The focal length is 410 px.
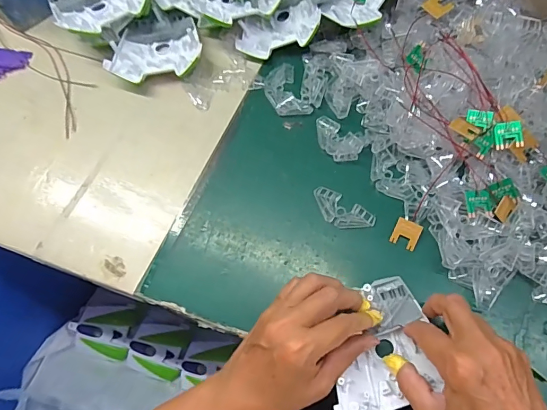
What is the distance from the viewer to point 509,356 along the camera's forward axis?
0.25m

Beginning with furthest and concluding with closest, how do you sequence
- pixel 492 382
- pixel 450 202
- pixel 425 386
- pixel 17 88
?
1. pixel 17 88
2. pixel 450 202
3. pixel 425 386
4. pixel 492 382

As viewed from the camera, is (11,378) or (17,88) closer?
(17,88)

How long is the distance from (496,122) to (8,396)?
2.659ft

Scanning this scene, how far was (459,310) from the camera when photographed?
11.09 inches

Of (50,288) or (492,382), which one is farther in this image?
(50,288)

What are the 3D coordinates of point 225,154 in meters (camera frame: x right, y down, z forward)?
(-0.047, -0.054, 0.447)

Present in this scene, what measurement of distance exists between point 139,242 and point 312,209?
167 mm

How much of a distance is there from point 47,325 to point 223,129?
0.52 metres

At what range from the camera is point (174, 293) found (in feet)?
1.32

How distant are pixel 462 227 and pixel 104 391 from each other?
626mm

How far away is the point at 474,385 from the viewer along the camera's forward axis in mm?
241

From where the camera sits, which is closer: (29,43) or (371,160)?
(371,160)

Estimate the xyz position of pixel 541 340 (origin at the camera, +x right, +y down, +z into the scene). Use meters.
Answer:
(0.234, 0.120, 0.320)

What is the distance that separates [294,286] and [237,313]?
7.9 centimetres

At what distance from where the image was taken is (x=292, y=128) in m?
0.45

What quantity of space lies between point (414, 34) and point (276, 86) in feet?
0.52

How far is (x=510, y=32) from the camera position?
389 mm

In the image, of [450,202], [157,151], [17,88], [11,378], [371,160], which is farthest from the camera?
[11,378]

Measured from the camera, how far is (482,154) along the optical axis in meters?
0.35

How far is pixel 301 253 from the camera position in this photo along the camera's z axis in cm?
39.2

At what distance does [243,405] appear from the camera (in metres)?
0.31

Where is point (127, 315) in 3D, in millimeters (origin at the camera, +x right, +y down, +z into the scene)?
(-252, 198, 802)
